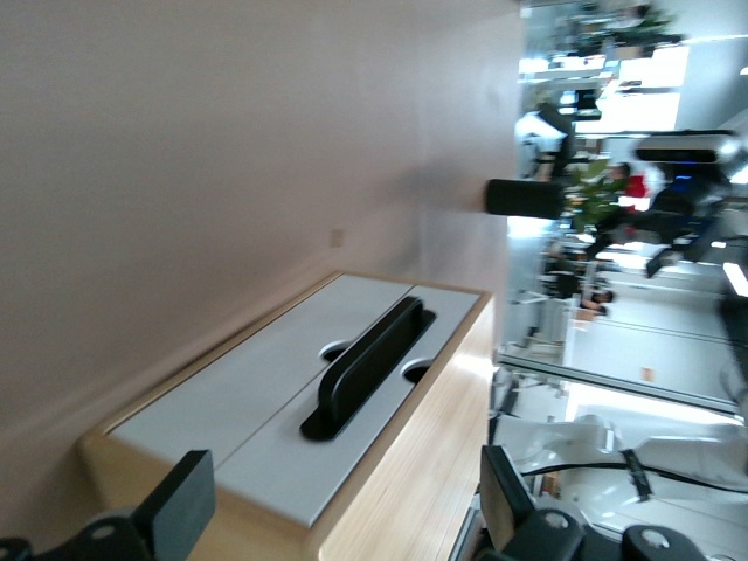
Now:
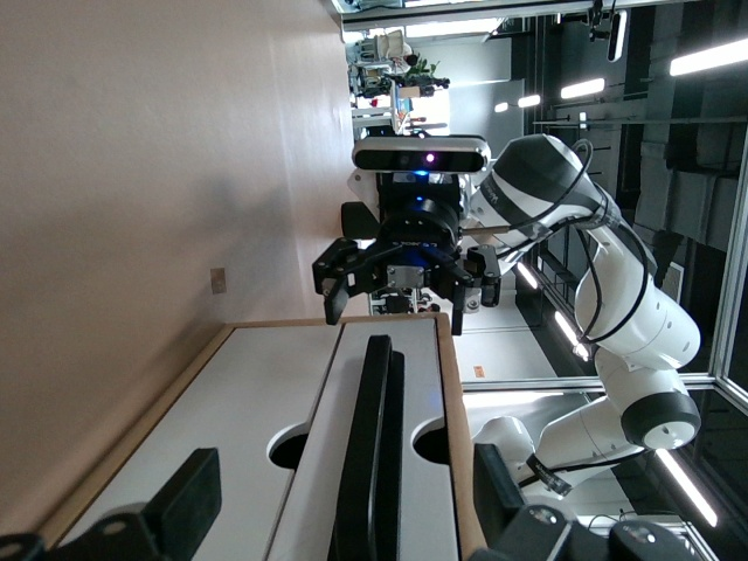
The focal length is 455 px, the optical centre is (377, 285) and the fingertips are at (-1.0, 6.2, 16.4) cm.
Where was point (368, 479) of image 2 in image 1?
[345, 369]
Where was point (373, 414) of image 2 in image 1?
[372, 338]
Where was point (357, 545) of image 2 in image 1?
[325, 399]
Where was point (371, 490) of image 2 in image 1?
[343, 374]
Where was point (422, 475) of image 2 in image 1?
[395, 386]
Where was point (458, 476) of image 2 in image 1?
[414, 392]
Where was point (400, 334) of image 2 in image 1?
[444, 301]
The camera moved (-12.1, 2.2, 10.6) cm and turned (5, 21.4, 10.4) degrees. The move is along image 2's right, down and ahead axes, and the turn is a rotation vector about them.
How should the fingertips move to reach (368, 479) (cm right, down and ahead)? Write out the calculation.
Same point in image 1: (345, 369)
Lens distortion: small
Corrected for the turn = (345, 369) rotated by (-5, -21.4, -10.4) degrees = (181, 443)
Parallax in x = 181 - 368 = -187 px
Pixels from centre = 181 - 377 = -196 px
Depth = (focal length · move right - pixels from centre · move ahead) / parallax = (455 · (-12.1) - (-196) · 10.6) / (-187) = (-5505.5 - (-2077.6)) / (-187) = -3427.9 / (-187) = 18.3 cm
Right of the camera = (x - centre x) · depth / focal length = (368 - 377) · 18.3 / 455 = -0.4 cm
Down from the camera = (y - centre y) · depth / focal length = (479 - 285) · 18.3 / 455 = 7.8 cm
From the fingertips = (right, down, depth) - fingertips = (-0.4, 7.8, 18.3) - (-1.0, 6.2, 16.4) = (0.6, 1.6, 1.9) cm
Between the fingers? no
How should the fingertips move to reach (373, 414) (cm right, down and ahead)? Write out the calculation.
Same point in image 1: (372, 338)
Lens distortion: small
Corrected for the turn = (372, 338) rotated by (-5, -21.4, -10.4) degrees = (207, 401)
Parallax in x = 207 - 373 = -166 px
Pixels from centre = 207 - 377 = -170 px
Depth = (focal length · move right - pixels from centre · move ahead) / parallax = (455 · (-12.1) - (-170) · 10.6) / (-166) = (-5505.5 - (-1802)) / (-166) = -3703.5 / (-166) = 22.3 cm
Right of the camera = (x - centre x) · depth / focal length = (373 - 377) · 22.3 / 455 = -0.2 cm
Down from the camera = (y - centre y) · depth / focal length = (414 - 285) · 22.3 / 455 = 6.3 cm
From the fingertips = (right, down, depth) - fingertips = (-0.2, 6.3, 22.3) - (-1.0, 6.2, 16.4) = (0.8, 0.1, 5.9) cm
Between the fingers? no
